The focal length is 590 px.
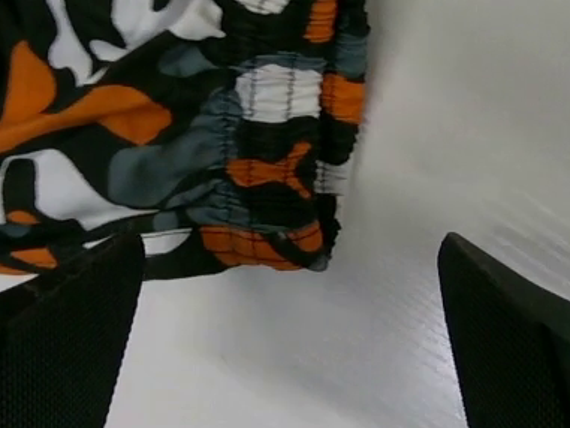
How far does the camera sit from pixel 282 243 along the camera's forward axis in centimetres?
17.8

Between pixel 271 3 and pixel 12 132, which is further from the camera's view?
pixel 12 132

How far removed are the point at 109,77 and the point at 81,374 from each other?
85 mm

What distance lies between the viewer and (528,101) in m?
0.160

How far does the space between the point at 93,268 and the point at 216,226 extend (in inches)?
2.56

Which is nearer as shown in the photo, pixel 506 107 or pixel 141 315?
pixel 506 107

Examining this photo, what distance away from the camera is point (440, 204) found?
0.574ft

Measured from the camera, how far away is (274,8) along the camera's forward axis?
0.151 m

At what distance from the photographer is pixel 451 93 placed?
0.162m

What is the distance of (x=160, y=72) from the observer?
0.164 m

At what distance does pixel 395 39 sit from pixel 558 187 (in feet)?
0.210

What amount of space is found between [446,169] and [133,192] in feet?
0.309

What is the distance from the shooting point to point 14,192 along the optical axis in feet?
0.615

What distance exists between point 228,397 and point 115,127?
0.104m

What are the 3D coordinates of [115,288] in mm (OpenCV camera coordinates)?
(-38, 16, 133)

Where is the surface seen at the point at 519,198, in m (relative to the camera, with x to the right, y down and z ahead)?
(0.069, -0.004, 0.170)

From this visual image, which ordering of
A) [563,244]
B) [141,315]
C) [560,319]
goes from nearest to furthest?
[560,319]
[563,244]
[141,315]

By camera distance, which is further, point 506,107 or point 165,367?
point 165,367

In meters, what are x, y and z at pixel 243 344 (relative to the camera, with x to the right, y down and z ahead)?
(-0.015, 0.045, 0.206)

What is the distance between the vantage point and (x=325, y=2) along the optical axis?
0.148 metres

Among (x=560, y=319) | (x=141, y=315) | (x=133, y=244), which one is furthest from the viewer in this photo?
(x=141, y=315)

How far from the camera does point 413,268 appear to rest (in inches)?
7.27

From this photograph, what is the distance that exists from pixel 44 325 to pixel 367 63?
4.23 inches
